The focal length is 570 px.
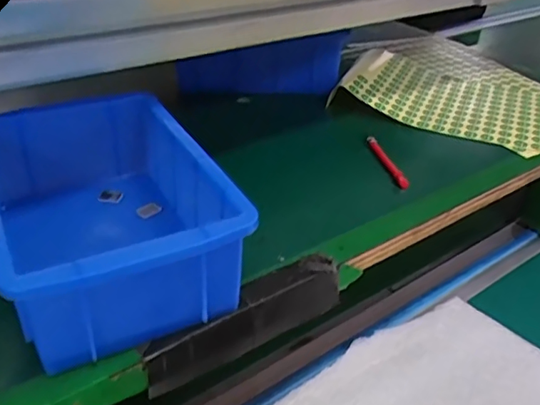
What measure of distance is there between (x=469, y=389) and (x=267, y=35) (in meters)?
0.256

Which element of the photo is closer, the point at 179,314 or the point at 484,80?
the point at 179,314

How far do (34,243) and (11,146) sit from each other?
0.056 meters

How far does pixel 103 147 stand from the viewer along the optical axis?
32.5 cm

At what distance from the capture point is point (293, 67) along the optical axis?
17.41 inches

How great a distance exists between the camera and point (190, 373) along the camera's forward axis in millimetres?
250

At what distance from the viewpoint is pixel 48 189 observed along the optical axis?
0.318 m

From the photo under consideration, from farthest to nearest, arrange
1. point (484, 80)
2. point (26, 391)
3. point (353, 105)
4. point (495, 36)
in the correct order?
point (495, 36) > point (484, 80) > point (353, 105) > point (26, 391)

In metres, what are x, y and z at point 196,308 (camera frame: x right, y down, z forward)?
(-0.031, 0.045, 0.241)

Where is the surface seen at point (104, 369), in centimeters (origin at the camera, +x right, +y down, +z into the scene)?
(-6.6, 6.6, 22.8)

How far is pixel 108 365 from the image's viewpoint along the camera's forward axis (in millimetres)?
230

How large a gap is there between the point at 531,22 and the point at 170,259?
1.186 m

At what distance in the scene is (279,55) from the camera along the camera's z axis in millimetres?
429

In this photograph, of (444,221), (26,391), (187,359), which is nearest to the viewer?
(26,391)

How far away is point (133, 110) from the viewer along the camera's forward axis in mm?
321

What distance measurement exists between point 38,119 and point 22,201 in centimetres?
4.5

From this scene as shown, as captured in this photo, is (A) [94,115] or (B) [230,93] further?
(B) [230,93]

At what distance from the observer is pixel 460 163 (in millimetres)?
413

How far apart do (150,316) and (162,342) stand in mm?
16

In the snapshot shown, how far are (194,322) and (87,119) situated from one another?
13.9cm

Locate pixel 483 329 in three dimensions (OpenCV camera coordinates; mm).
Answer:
(150, 89, 391)

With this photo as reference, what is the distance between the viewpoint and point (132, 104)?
319 millimetres

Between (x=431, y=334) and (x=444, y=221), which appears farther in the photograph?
(x=431, y=334)
